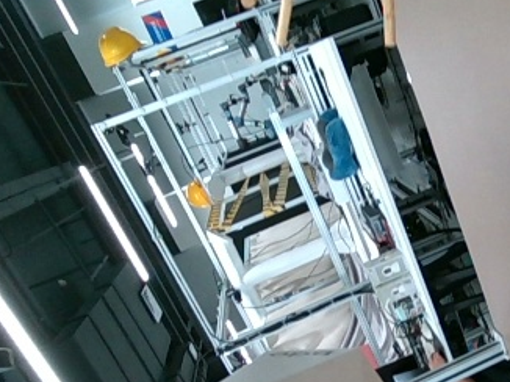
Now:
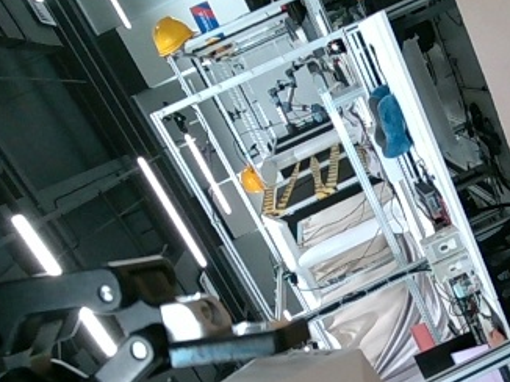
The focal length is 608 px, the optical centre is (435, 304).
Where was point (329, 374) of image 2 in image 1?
moved
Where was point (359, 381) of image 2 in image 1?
moved
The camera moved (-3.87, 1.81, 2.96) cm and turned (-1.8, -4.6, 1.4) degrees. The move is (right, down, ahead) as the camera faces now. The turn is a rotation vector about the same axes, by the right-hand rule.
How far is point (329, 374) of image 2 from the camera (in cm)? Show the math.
Same point in image 1: it moved, so can't triangulate
Estimated depth ≈ 18.5 cm
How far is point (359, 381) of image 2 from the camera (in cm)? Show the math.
Same point in image 1: it moved, so can't triangulate
Estimated depth ≈ 18.3 cm
